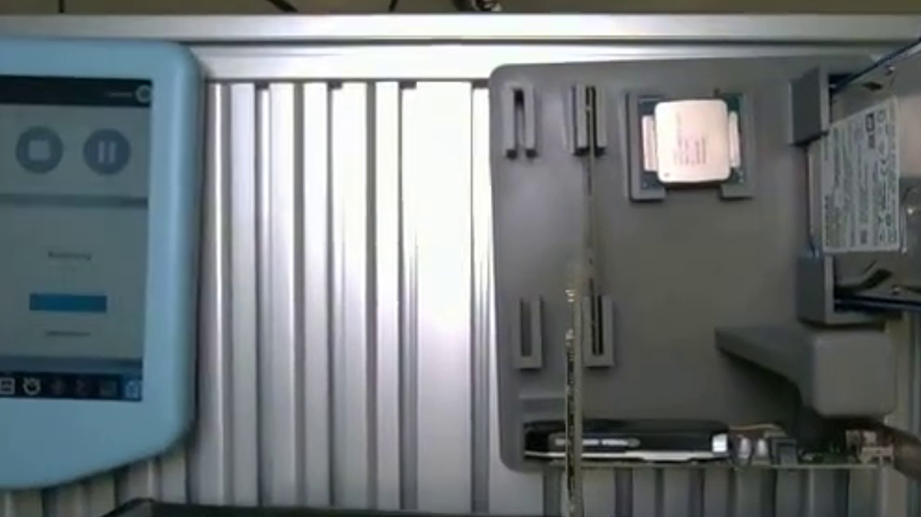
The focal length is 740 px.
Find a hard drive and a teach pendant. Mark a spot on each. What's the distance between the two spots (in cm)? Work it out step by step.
Hard drive: at (903, 183), depth ≈ 28.7 cm
Teach pendant: at (47, 259), depth ≈ 36.8 cm
Difference in the image plane ≈ 39.2 cm
Depth difference = 36.8 - 28.7 = 8.1 cm
Straight-line distance = sqrt(difference in the image plane^2 + depth difference^2) = sqrt(39.2^2 + 8.1^2) = 40.0 cm
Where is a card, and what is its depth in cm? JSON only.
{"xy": [670, 441], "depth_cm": 31.8}
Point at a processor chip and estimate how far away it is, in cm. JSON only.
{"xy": [689, 140], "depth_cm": 37.4}
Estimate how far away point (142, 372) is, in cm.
36.8
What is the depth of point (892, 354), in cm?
25.3
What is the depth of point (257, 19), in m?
0.40
